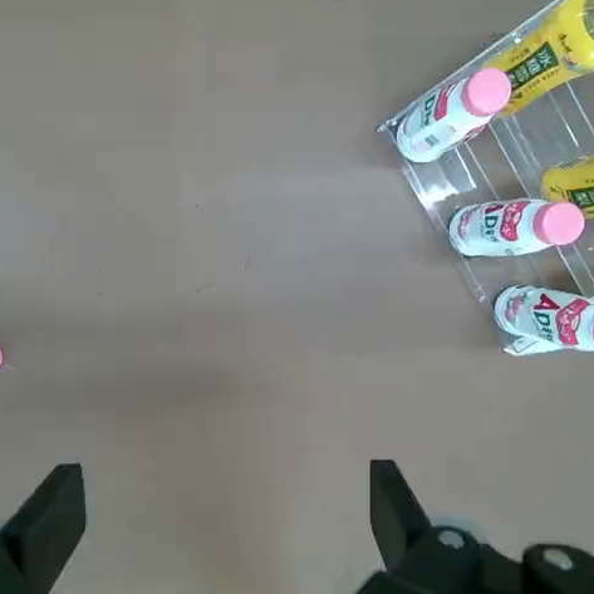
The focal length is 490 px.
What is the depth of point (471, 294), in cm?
65.4
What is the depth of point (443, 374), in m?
0.665
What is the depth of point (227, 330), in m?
0.658
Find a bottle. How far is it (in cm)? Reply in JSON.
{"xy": [459, 109], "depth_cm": 45.8}
